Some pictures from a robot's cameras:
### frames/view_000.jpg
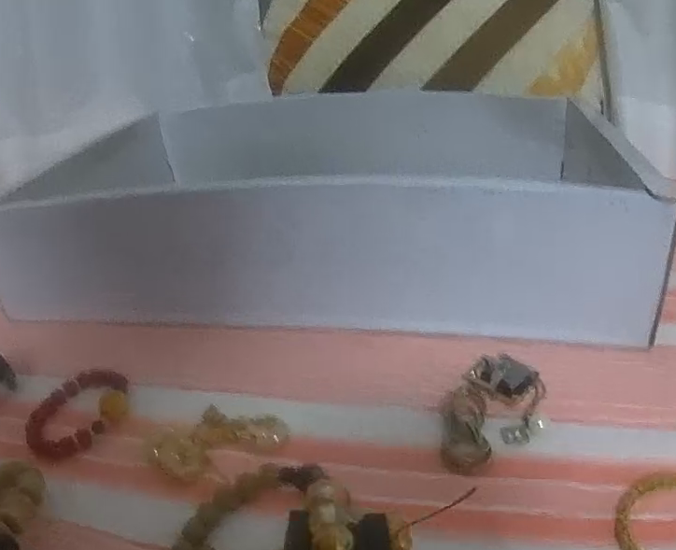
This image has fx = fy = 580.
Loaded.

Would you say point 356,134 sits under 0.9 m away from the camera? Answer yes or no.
yes
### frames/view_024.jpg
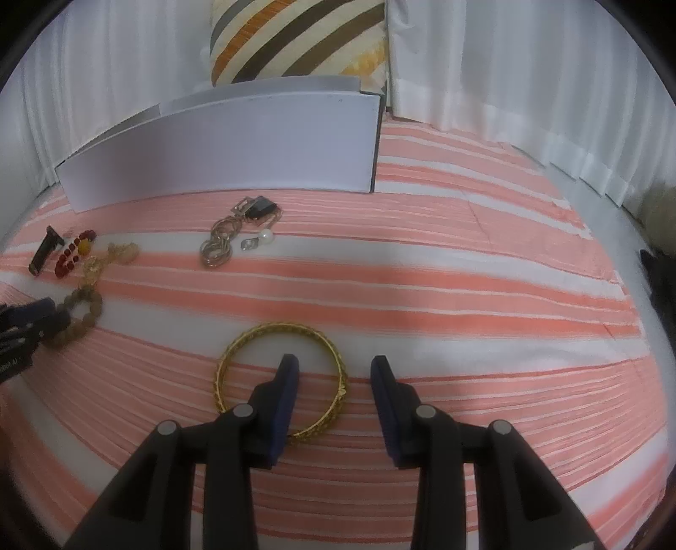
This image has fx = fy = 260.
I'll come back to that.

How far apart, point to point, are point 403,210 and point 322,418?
roughly 0.187 m
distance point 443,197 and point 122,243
roughly 0.329 m
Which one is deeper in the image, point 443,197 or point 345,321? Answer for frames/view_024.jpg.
point 443,197
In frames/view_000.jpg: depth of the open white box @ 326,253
roughly 0.337 m
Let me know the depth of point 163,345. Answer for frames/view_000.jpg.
roughly 0.364 m
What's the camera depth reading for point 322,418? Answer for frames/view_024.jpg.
roughly 0.099 m
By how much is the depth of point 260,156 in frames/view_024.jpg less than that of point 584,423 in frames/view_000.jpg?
0.055 m
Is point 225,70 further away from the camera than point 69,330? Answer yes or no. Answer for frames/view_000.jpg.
yes
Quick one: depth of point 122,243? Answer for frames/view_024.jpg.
roughly 0.193 m
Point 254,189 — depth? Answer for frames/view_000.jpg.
roughly 0.326 m
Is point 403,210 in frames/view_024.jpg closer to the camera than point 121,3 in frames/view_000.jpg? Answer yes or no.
yes
